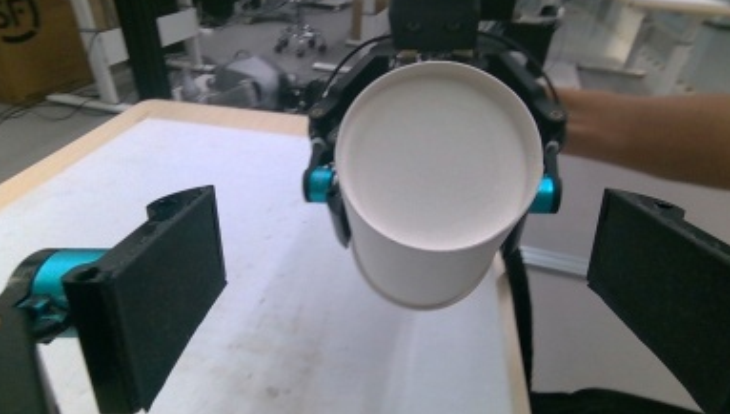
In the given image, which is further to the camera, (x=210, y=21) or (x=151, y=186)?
(x=210, y=21)

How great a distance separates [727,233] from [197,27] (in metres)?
2.822

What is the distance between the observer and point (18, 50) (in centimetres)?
195.2

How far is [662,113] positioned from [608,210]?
0.936 ft

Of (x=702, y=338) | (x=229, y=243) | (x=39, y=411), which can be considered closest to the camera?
(x=39, y=411)

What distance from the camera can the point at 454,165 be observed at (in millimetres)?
128

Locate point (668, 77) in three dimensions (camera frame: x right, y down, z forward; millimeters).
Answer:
(2044, -875, 2735)

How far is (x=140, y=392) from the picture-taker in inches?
2.70

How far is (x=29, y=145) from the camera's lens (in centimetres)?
175.0

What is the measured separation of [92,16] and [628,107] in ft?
7.274

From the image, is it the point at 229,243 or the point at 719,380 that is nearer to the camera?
the point at 719,380

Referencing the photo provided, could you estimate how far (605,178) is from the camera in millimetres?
1871

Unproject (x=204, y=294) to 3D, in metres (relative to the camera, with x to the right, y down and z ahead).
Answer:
(-0.035, 0.019, 0.091)

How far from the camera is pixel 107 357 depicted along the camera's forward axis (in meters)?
0.065

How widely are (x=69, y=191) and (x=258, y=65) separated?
167.6 cm

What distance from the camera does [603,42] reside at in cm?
362.7

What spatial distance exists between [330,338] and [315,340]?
0.039 ft

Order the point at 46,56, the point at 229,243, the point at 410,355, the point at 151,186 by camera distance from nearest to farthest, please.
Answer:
the point at 410,355, the point at 229,243, the point at 151,186, the point at 46,56

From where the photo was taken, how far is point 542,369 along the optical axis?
3.442 ft

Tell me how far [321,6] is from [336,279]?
4443 millimetres

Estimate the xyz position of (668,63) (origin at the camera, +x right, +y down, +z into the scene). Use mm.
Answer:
(2052, -969, 2744)

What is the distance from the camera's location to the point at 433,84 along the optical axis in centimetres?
13.3

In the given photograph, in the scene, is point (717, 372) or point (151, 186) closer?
point (717, 372)
